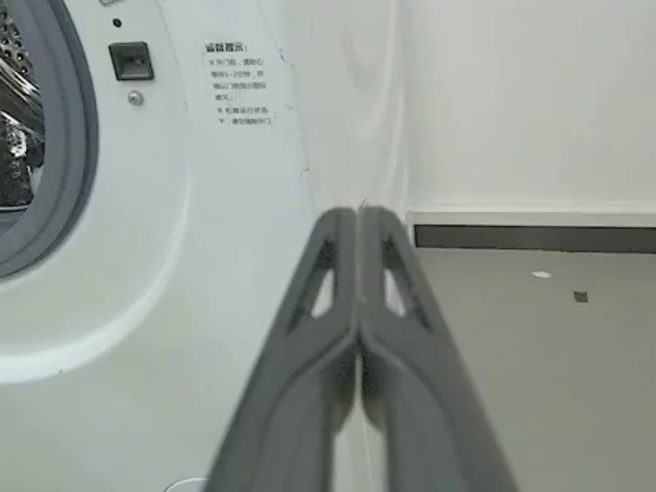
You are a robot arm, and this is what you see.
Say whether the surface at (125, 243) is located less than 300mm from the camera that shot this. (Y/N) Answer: N
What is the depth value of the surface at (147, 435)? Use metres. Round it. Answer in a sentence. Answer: The distance between the lens and the surface at (147, 435) is 0.54m.
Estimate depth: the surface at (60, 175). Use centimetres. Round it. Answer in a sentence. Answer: The camera sees the surface at (60, 175) at a depth of 43cm.
